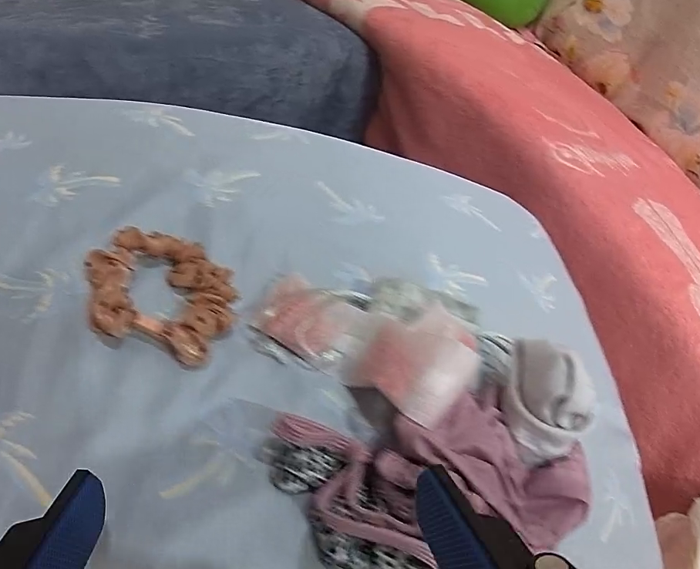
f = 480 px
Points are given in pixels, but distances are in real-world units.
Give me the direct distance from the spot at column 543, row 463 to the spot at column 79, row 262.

26.3 centimeters

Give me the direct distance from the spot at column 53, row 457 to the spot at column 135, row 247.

11.0 centimeters

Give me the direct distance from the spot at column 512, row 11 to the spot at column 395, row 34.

61.6 centimeters

